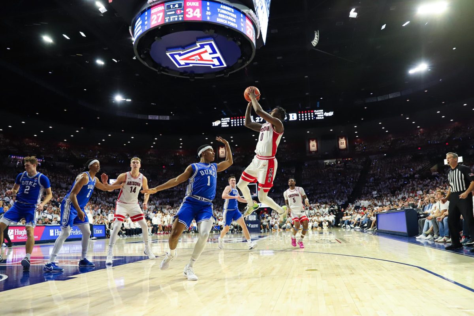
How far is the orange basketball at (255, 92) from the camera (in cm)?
528.9
